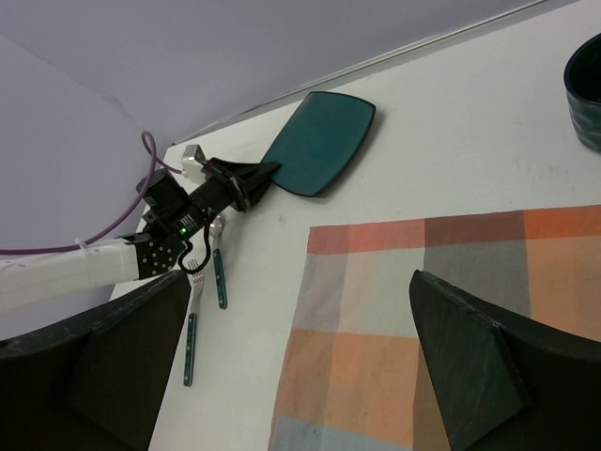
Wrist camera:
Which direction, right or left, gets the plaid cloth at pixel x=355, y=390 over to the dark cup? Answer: right
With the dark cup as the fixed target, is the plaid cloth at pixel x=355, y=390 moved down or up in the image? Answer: up
